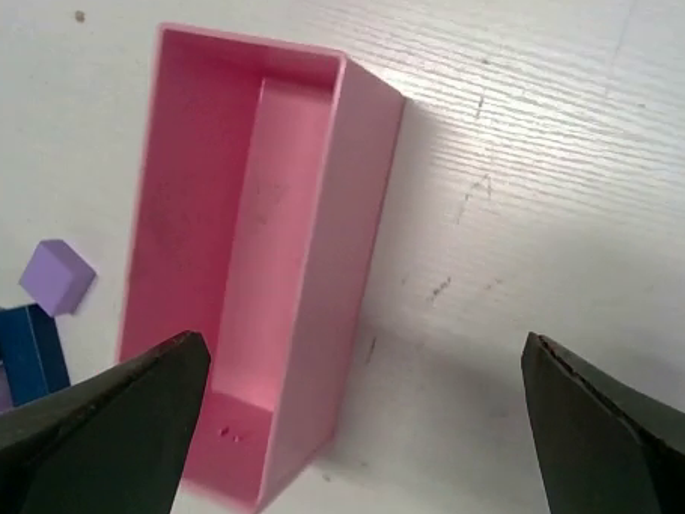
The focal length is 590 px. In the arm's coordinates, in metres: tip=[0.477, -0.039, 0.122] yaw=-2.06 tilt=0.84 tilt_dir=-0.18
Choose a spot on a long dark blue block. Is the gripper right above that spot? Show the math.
Long dark blue block: at (32, 354)
Where the gripper would land: (458, 295)
Offset right in the image ≈ -0.232 m
Offset up in the image ≈ -0.042 m
Image right, in the arm's axes = (cos(yaw), sin(yaw)) = (cos(-2.06), sin(-2.06)) = (-0.470, -0.883)
Image up, in the arm's axes = (-sin(yaw), cos(yaw)) = (0.883, -0.470)
Move = offset right · image right + offset up · image up = -0.232 · (-0.470, -0.883) + (-0.042) · (0.883, -0.470) = (0.072, 0.225) m
Goal = tip + move = (0.477, -0.039) + (0.072, 0.225) = (0.549, 0.186) m
Distance to move = √(0.072² + 0.225²) = 0.236 m
Lined up (within 0.02 m)? 0.236 ≥ 0.02, so no
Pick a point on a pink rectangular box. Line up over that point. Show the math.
Pink rectangular box: at (273, 136)
Where the gripper would land: (458, 295)
Offset right in the image ≈ -0.087 m
Offset up in the image ≈ 0.070 m
Image right, in the arm's axes = (cos(yaw), sin(yaw)) = (cos(-2.06), sin(-2.06)) = (-0.470, -0.883)
Image up, in the arm's axes = (-sin(yaw), cos(yaw)) = (0.883, -0.470)
Move = offset right · image right + offset up · image up = -0.087 · (-0.470, -0.883) + 0.070 · (0.883, -0.470) = (0.103, 0.044) m
Goal = tip + move = (0.477, -0.039) + (0.103, 0.044) = (0.580, 0.005) m
Distance to move = √(0.103² + 0.044²) = 0.112 m
Lined up to begin with (within 0.02 m)? 0.112 ≥ 0.02, so no
